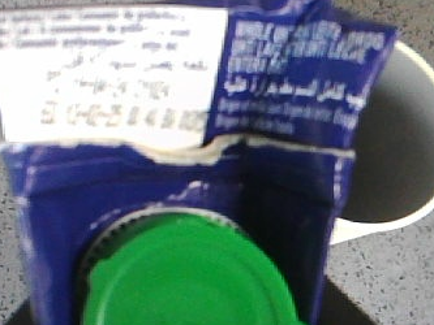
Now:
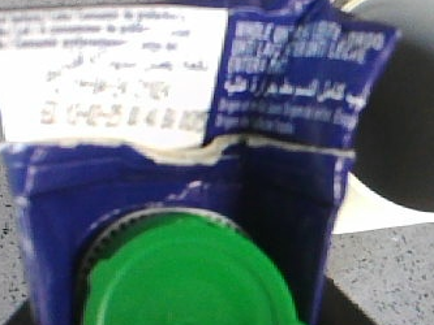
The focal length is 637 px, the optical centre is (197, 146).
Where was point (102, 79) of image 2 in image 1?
moved
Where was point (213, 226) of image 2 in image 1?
moved
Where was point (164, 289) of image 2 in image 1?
moved
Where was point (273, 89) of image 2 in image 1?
moved
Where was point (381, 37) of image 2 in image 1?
on the gripper
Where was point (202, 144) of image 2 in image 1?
moved
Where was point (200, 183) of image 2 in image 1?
moved
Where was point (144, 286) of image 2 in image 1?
moved
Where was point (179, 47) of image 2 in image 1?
moved
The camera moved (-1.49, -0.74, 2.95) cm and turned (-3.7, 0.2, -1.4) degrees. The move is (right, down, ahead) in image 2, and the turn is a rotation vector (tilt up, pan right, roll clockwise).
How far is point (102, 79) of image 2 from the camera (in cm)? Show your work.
Same point in image 1: it moved, so can't triangulate
Depth by eye ≈ 8.4 cm
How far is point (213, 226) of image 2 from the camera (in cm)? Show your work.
Same point in image 1: it moved, so can't triangulate
Depth by eye ≈ 8.3 cm
